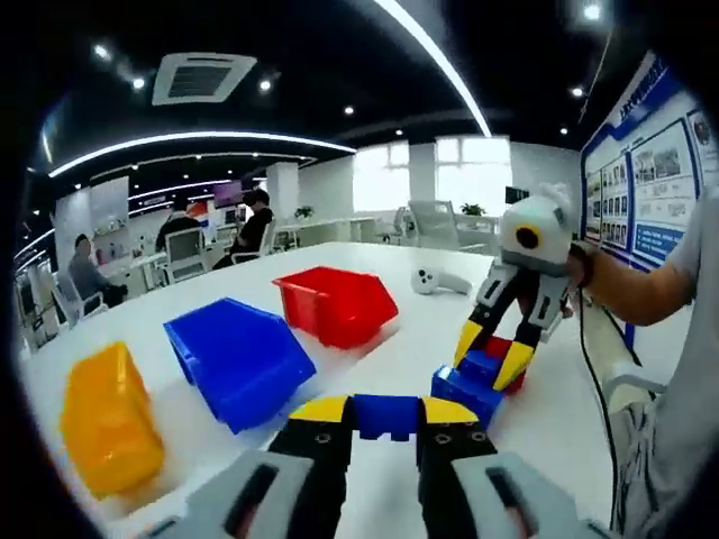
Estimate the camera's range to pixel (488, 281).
Looking through the camera, pixel (488, 281) is about 230 mm away.
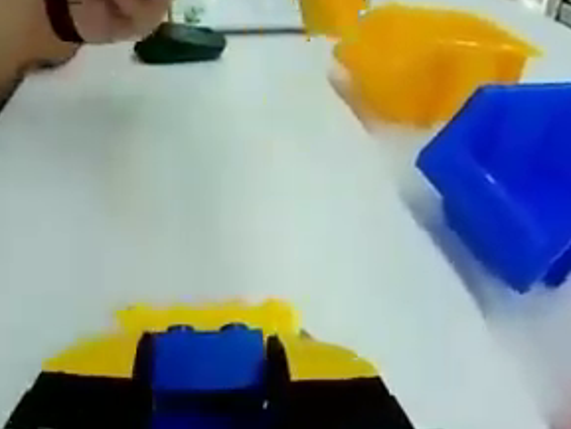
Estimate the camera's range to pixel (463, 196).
Looking through the camera, pixel (463, 196) is about 229 mm away.
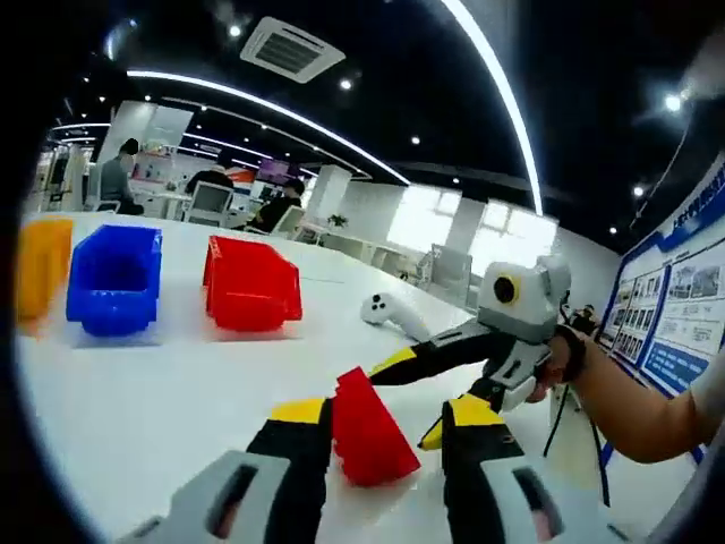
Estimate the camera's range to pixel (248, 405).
Looking through the camera, pixel (248, 405) is about 152 mm away.
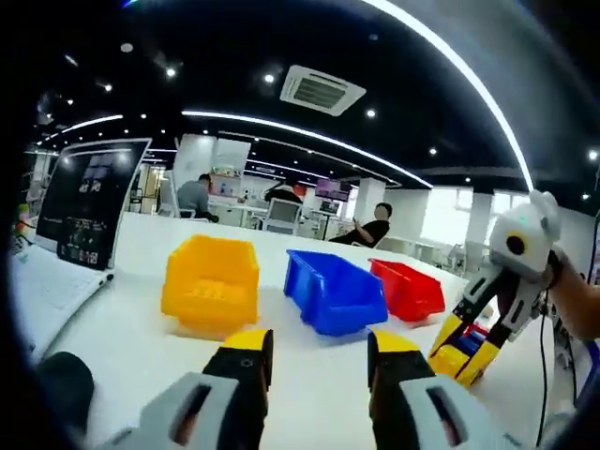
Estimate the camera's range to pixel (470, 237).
Looking through the camera, pixel (470, 237) is about 3718 mm away.
